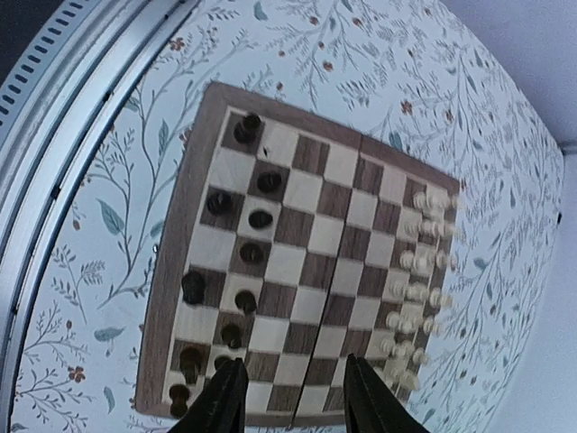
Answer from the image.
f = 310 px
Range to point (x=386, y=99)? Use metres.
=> About 0.311 metres
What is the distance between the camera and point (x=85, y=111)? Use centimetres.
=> About 21.2 centimetres
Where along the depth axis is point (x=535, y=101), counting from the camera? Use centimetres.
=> About 48.1 centimetres
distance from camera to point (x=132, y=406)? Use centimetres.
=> About 22.2 centimetres
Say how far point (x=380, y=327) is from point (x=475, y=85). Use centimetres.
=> About 36.5 centimetres
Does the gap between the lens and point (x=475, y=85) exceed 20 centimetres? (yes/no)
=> Yes
